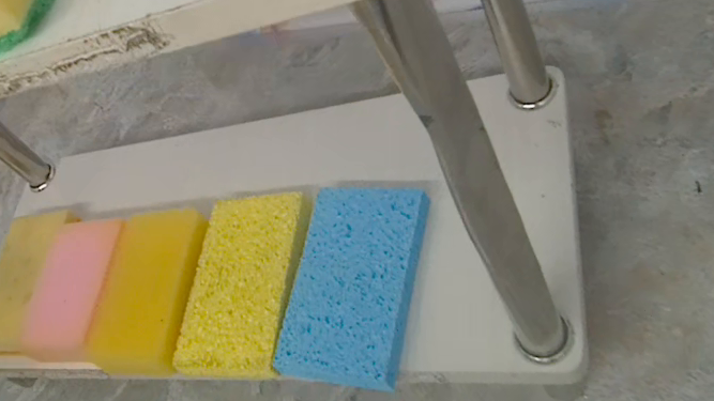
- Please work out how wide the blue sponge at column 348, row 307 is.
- 7.6 centimeters
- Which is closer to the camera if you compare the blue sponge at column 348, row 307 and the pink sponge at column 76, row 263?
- The blue sponge
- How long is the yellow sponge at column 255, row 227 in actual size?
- 12.0 centimeters
